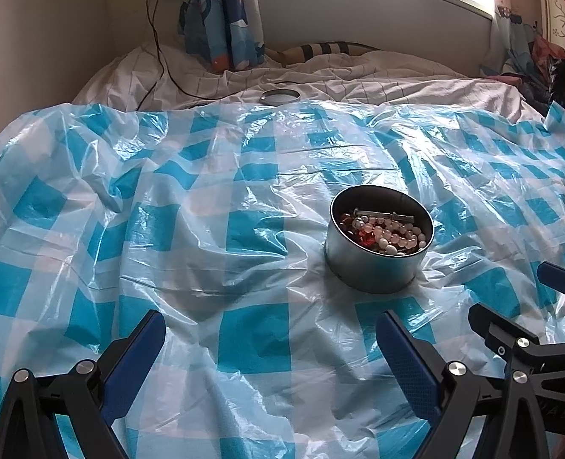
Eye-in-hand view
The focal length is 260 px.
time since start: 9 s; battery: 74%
1. How distant is the round tin at x=377, y=260 from the blue checked plastic sheet at x=254, y=337 (millimeters)?
113
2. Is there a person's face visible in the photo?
No, none is visible.
3. What's the camera depth reading for the round tin at x=377, y=260 (millimeters)?
195
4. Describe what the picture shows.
A round metal tin holding beads sits on a shiny blue and white checked plastic sheet, with black gripper parts at the bottom and right edges and rumpled pale cloth behind.
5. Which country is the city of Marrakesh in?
Morocco
6. Could you estimate how far pixel x=121, y=206 is from the camera (millimeters)?
307
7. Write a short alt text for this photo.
Metal tin of beads on a checked plastic sheet
8. How far does the camera sit from the blue checked plastic sheet at x=254, y=337 (millimeters)?
191
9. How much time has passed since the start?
9 seconds have passed since the start.
